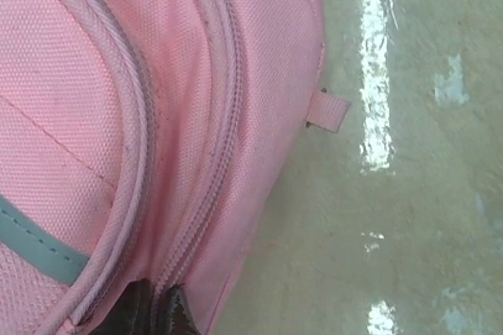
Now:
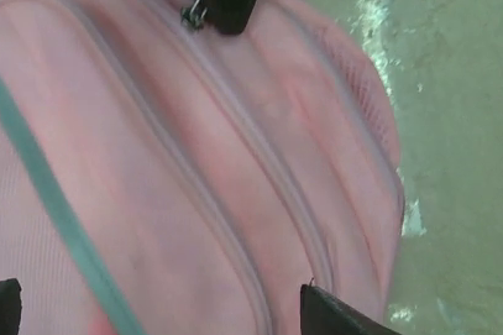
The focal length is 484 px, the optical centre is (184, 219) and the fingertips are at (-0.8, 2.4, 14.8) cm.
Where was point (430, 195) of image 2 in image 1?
[479, 46]
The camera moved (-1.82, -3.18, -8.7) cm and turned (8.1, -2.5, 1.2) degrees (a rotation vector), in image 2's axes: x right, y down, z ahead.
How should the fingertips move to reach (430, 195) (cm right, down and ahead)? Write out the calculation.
Match in image 1: (479, 46)
Lens distortion: small
With the camera's turn undone = (479, 46) rotated by (-8.1, 2.5, -1.2) degrees = (493, 110)
Shift in y = 110 - 195 = -85 px
Pixels from centre = 110 - 219 = -109 px
Depth = (focal length * move down - pixels from centre * move ahead) / shift = (484 * (-3.18) - (-109) * (-8.7)) / (-85) = (-1539.12 - 948.3) / (-85) = -2487.42 / (-85) = 29.3 cm
Right of the camera = (x - centre x) * depth / focal length = (430 - 184) * 29.3 / 484 = 14.9 cm
Down from the camera = (y - centre y) * depth / focal length = (195 - 219) * 29.3 / 484 = -1.5 cm
Offset = (right, down, depth) - fingertips = (14.9, -1.5, 29.3) - (-0.8, 2.4, 14.8) = (15.7, -3.9, 14.5) cm
Would closing now pinch that exact spot? no
